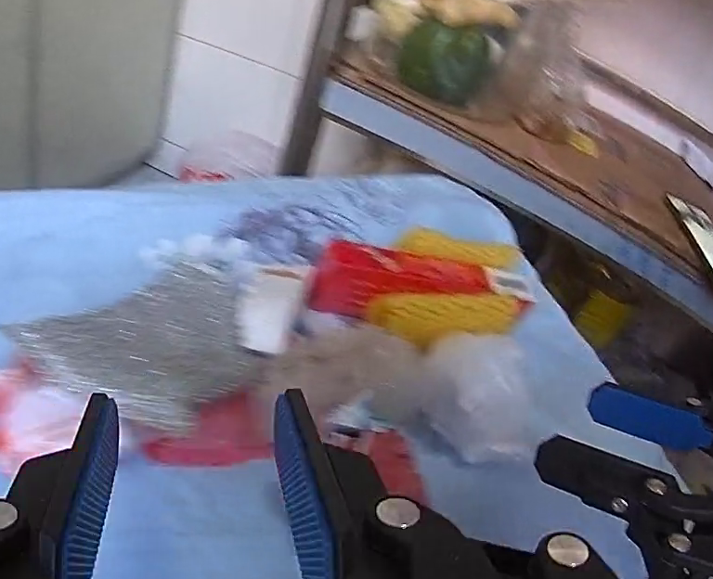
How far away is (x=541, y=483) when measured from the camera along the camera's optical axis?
29.1 cm

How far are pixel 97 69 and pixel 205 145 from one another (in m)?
0.265

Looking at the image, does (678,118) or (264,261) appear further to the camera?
(678,118)

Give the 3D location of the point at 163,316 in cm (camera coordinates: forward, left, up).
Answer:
(25.0, 8.7, -1.3)

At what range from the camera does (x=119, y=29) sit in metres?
0.858

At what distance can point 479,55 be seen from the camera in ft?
1.735

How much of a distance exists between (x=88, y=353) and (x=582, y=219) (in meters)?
0.476

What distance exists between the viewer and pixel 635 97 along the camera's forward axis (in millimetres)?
802

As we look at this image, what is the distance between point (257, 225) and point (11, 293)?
6.20 inches

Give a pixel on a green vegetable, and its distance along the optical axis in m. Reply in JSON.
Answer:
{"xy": [447, 58], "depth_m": 0.526}

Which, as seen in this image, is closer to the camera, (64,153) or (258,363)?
(258,363)

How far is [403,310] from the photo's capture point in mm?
299

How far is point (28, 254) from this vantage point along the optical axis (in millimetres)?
278

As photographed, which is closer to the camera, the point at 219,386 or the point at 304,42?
the point at 219,386

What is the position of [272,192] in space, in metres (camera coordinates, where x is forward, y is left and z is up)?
(0.370, 0.054, 0.064)

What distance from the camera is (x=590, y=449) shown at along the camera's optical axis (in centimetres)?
18.4

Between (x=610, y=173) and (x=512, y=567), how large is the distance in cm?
58.8

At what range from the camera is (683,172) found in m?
0.740
